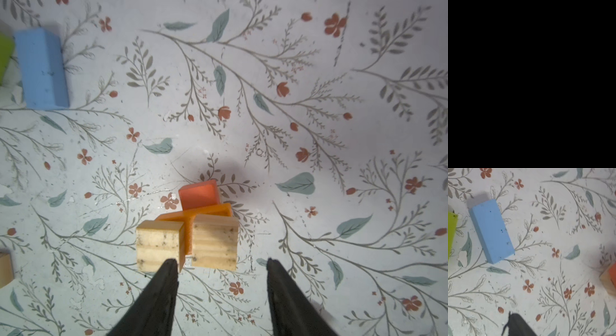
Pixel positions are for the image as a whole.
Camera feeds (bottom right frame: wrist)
Which one is less deep in the scene, the spot at x=562, y=313 or the spot at x=516, y=288?
Options: the spot at x=516, y=288 | the spot at x=562, y=313
Answer: the spot at x=516, y=288
Depth-wise, which is further back, the spot at x=517, y=241 or the spot at x=470, y=272?
Options: the spot at x=470, y=272 | the spot at x=517, y=241
Answer: the spot at x=517, y=241
More than 100 mm between the camera and the spot at x=448, y=282?
Options: No | Yes
Answer: Yes
I need to know: is the spot at x=506, y=307 over 400 mm from the camera?
Options: Yes | No
Answer: No
Judging from the image, how far is the spot at x=517, y=241 from the spot at x=516, y=288?
Options: 51 mm | 25 mm
Answer: 51 mm
Determine the distance from the spot at x=448, y=282 to the spot at x=484, y=333.
Options: 106 mm | 24 mm | 40 mm | 65 mm
Answer: 65 mm
Quick one: depth of the spot at x=484, y=333?
Options: 1272 mm | 679 mm | 362 mm | 193 mm
Answer: 193 mm
